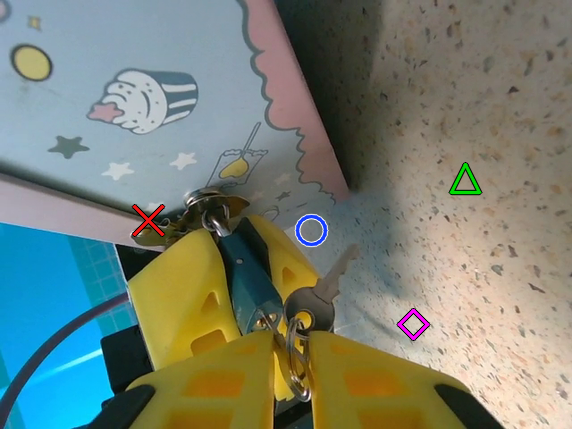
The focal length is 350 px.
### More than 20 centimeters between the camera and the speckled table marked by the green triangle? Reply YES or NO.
NO

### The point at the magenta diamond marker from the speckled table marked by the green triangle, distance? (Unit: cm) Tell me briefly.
Roughly 9.8 centimeters.

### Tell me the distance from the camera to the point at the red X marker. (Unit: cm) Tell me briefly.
About 10.3 centimeters from the camera.

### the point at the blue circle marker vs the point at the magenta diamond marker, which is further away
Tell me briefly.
The point at the blue circle marker is deeper.

